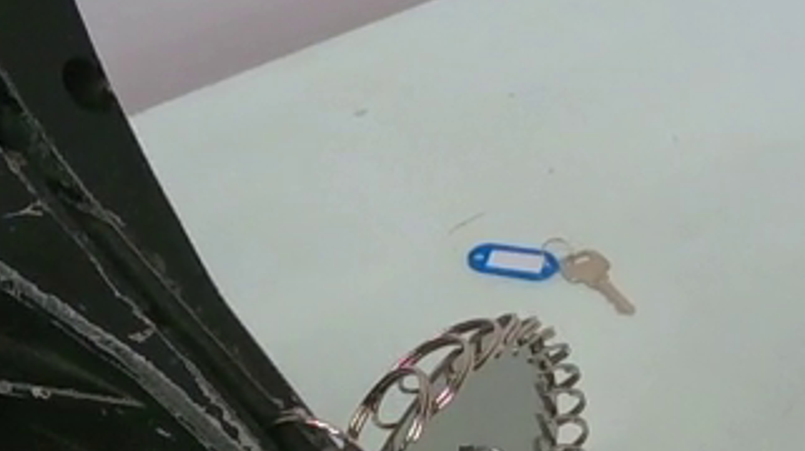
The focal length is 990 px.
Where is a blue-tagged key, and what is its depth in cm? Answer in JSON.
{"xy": [530, 264], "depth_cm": 51.9}
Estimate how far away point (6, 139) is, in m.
0.147
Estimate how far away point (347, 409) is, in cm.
46.3
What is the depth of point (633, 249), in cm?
52.2
